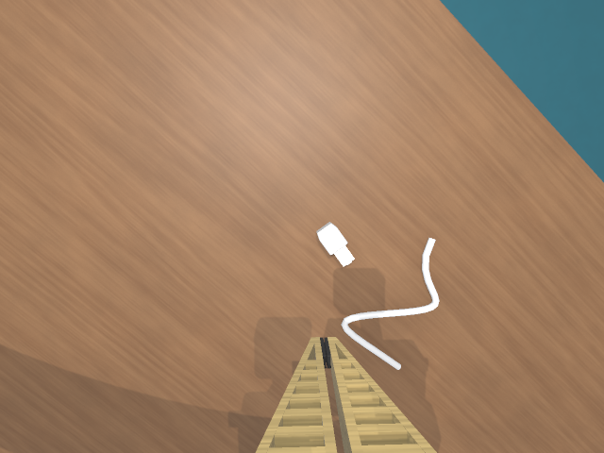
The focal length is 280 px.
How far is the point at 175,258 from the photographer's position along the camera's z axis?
0.245m

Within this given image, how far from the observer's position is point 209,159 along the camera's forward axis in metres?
0.234

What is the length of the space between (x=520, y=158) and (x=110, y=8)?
0.347m

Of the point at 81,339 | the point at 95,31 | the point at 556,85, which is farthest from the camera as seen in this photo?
the point at 556,85

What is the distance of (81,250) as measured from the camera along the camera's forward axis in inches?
9.59

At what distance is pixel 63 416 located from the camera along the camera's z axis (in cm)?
26.5

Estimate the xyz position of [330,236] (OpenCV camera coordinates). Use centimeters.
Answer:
(2.3, 0.8, 22.9)

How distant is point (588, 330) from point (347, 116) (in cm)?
29.0

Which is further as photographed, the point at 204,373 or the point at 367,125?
the point at 204,373

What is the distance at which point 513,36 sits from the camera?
0.886m

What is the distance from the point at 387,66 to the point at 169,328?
0.289 m

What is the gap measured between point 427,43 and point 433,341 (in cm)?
25.1

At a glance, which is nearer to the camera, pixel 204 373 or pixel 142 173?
pixel 142 173

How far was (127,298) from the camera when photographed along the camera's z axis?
0.250 meters

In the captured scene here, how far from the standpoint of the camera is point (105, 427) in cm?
26.7

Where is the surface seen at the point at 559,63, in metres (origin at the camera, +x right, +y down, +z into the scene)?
(0.814, -0.515, 0.898)

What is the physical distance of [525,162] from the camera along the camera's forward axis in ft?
0.775

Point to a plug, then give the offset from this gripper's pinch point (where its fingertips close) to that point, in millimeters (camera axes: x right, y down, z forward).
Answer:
(335, 243), offset (16, -46, 83)
